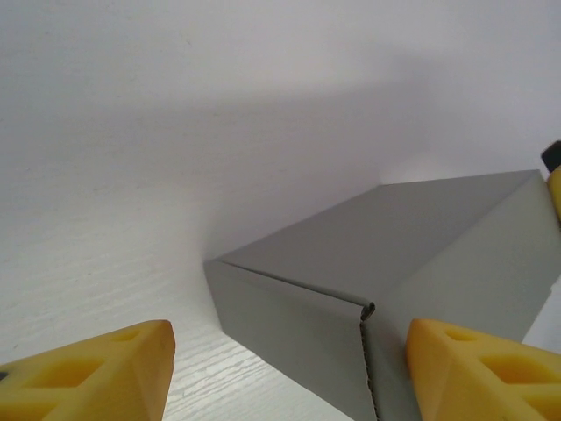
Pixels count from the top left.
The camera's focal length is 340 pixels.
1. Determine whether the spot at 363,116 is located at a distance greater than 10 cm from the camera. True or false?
true
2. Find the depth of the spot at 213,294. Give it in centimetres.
17.4 cm
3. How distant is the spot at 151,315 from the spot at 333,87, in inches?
7.2 in
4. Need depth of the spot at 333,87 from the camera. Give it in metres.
0.236 m
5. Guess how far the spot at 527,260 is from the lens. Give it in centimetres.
14.2 cm
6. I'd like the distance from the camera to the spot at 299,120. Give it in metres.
0.216 m
